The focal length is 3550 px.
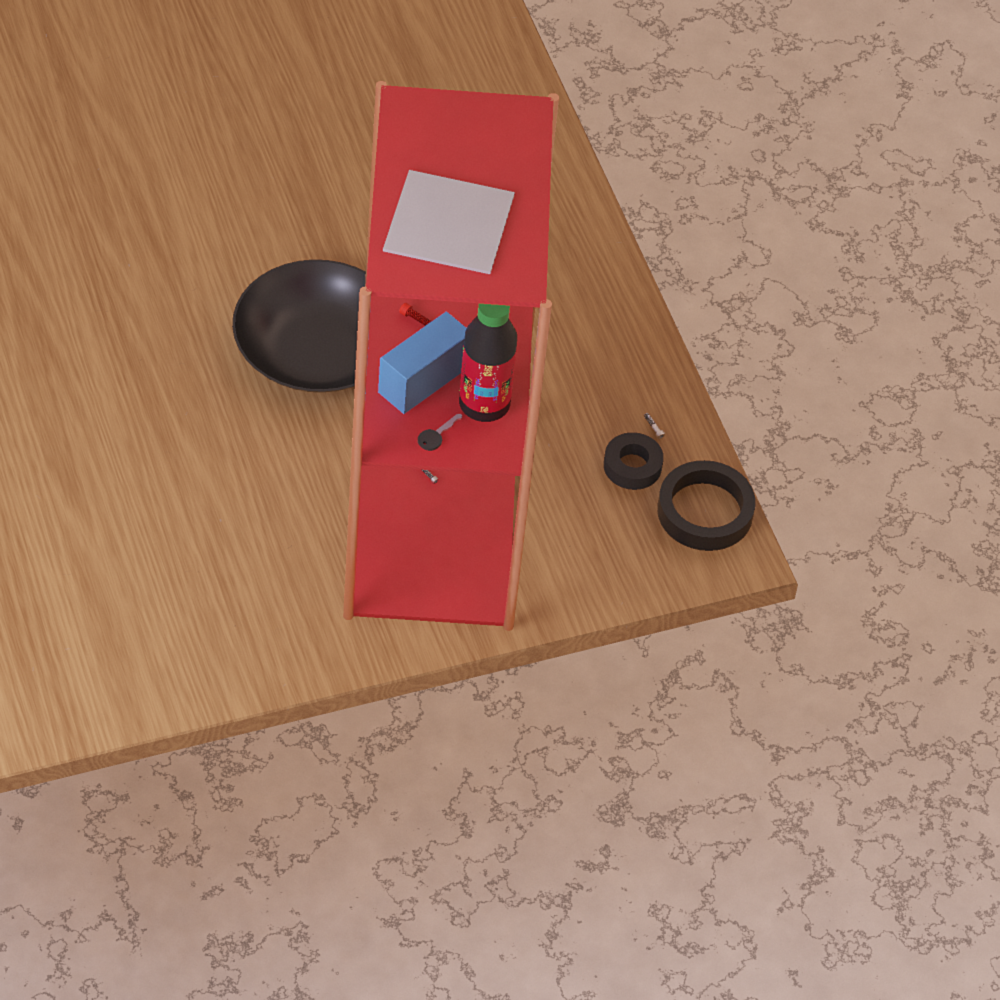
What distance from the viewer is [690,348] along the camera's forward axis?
16.618ft

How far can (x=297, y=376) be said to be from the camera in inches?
151.07

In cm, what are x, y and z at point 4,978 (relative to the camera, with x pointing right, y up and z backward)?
(-61.2, -59.1, -438.3)

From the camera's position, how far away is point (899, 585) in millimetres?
4836

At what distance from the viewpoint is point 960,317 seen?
5.133m

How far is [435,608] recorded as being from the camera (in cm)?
366.2

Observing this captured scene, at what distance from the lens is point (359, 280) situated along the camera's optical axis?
389.1 centimetres

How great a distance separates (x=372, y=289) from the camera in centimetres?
324.8

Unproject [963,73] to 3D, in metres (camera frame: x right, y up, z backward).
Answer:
(0.709, 0.652, -5.430)

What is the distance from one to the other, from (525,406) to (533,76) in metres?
0.749

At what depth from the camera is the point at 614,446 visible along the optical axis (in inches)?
149.16

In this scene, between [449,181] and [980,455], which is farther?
[980,455]

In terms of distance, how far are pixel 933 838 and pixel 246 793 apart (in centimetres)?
88.9

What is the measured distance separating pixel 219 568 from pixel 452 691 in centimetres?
104.3

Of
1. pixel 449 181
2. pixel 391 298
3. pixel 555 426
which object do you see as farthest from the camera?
pixel 555 426

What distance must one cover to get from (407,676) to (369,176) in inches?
26.95

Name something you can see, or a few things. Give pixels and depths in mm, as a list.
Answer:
- bottle (488, 364): 3417 mm
- tile (449, 222): 3298 mm

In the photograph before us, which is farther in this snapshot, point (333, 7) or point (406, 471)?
point (333, 7)
